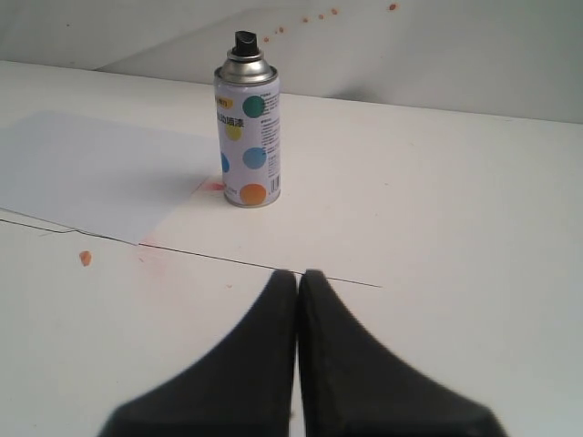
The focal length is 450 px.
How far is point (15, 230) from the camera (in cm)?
42.8
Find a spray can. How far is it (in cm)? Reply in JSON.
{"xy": [247, 137], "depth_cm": 41.7}
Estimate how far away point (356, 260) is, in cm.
39.9
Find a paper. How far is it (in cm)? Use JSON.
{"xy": [101, 174], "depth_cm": 51.5}
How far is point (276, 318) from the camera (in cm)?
9.6
